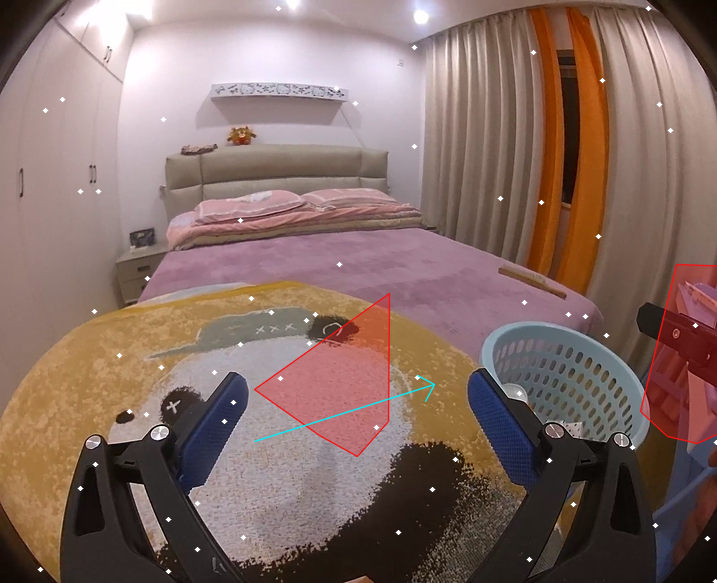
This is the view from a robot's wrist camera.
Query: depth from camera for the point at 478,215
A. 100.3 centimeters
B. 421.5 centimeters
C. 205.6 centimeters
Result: C
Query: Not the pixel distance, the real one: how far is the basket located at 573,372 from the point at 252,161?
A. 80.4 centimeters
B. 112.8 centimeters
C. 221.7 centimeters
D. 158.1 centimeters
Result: C
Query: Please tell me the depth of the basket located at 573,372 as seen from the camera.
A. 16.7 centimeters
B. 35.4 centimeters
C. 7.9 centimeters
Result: B
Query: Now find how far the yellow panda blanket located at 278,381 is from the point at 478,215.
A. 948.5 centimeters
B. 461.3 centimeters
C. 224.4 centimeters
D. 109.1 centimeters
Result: C
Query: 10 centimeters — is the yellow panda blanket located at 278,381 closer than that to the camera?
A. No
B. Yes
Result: A
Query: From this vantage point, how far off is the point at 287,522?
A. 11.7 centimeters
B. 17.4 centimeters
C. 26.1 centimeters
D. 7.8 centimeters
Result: A
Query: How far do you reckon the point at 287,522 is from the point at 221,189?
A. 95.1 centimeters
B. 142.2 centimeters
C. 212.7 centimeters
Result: C
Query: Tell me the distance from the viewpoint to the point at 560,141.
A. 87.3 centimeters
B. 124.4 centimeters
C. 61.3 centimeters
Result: B
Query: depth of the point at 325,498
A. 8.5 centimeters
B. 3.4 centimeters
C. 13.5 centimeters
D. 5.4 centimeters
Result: C
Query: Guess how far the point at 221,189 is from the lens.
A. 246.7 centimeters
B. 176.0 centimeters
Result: B
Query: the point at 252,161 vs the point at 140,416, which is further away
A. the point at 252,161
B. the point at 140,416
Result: A
